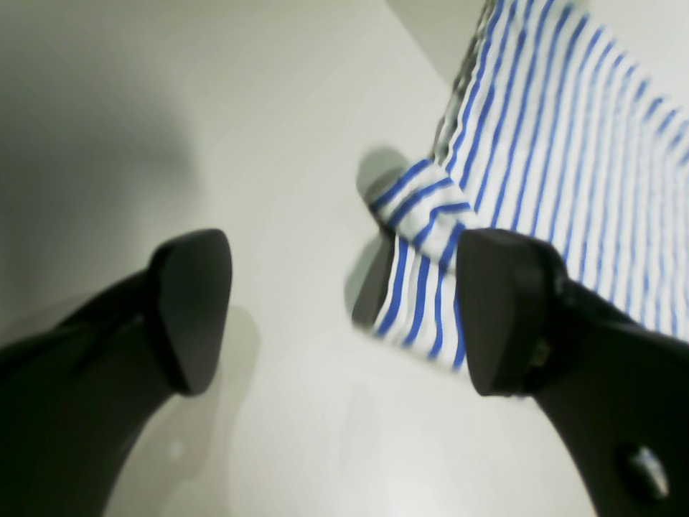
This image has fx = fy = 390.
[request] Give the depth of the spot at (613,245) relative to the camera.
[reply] About 30.1 cm
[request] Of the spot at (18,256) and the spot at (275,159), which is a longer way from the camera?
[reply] The spot at (275,159)
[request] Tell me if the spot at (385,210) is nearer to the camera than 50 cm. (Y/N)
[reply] Y
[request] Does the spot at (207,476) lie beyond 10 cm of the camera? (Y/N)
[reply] Y
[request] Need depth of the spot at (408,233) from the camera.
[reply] About 22.8 cm
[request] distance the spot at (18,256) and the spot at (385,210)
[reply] About 17.2 cm
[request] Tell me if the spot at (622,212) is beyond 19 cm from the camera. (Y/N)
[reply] Y
